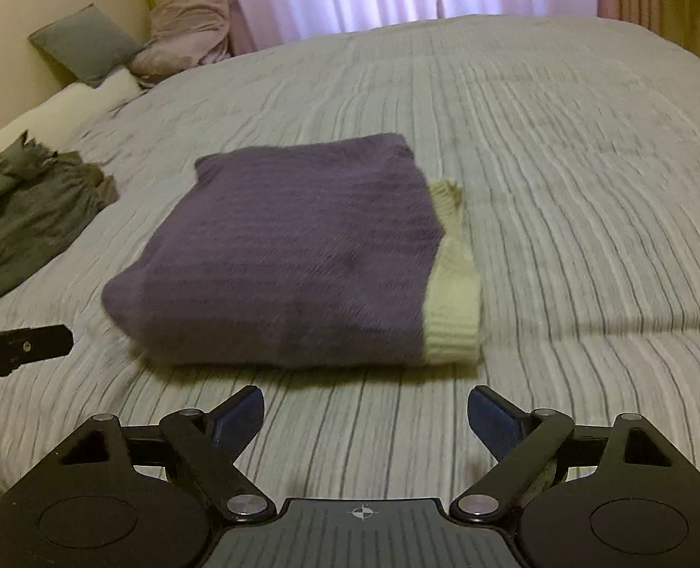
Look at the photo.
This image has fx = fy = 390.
If I'm looking through this camera, how far away is the point at [546, 139]? I need it in meters. Reply in plain English. Answer: The image puts the point at [546, 139] at a depth of 0.406 meters.
Camera distance of the point at [616, 287]? I need it in meters. Reply in plain English. Answer: The z-distance from the camera to the point at [616, 287] is 0.232 meters.
Which object lies further away from the lens, the point at [310, 528] or the point at [112, 9]? Reply in plain English. Answer: Between the point at [310, 528] and the point at [112, 9], the more distant from the lens is the point at [112, 9].
In the actual world, the point at [310, 528] is how far from the point at [510, 111]? I need it in meters. Reply in plain English. Answer: The point at [510, 111] lies at a distance from the point at [310, 528] of about 0.552 meters.
What's the length of the vector from the point at [616, 287] to the point at [112, 9]? I need it in meters. Reply in plain English. Answer: The vector from the point at [616, 287] to the point at [112, 9] has a length of 2.121 meters.
What distance is the point at [510, 111] from the camera at? I need it in meters. Reply in plain English. Answer: The z-distance from the camera to the point at [510, 111] is 0.472 meters.
Work out how far the point at [655, 96] is from the point at [503, 166]. I need it in meters. Reply in plain English. Answer: distance from the point at [655, 96] to the point at [503, 166] is roughly 0.422 meters
Depth estimate for the point at [655, 96], please. I need it in meters. Reply in plain English. Answer: The distance from the camera to the point at [655, 96] comes out to 0.462 meters.
